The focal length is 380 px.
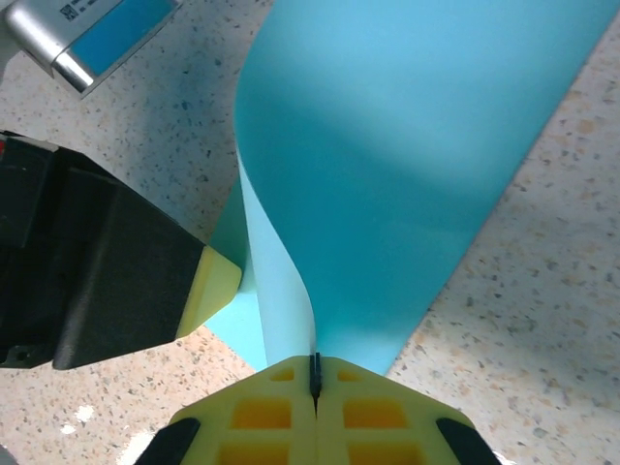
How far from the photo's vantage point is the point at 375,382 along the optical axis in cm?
7.5

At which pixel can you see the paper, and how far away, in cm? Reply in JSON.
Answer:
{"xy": [407, 165], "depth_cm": 13.5}

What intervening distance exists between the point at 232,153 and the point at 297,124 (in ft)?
0.129

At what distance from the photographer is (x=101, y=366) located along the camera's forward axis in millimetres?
215

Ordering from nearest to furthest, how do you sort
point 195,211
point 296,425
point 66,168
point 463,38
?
point 296,425 < point 66,168 < point 463,38 < point 195,211

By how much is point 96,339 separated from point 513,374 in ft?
0.434

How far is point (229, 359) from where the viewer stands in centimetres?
17.3

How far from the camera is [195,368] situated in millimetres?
183

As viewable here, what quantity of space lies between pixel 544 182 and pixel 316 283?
85 mm

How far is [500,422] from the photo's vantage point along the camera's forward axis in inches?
4.86

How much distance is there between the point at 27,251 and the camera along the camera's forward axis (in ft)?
0.342

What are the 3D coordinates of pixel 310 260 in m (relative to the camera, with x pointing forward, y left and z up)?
(0.147, 0.000, -0.009)

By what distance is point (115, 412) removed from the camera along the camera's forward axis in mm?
209

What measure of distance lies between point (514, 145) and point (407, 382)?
0.292 feet

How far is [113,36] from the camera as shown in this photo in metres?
0.108

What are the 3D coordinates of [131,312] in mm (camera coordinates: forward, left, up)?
(120, 57, -24)

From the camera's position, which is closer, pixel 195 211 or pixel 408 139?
pixel 408 139

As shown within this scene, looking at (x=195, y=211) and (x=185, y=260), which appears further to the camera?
(x=195, y=211)
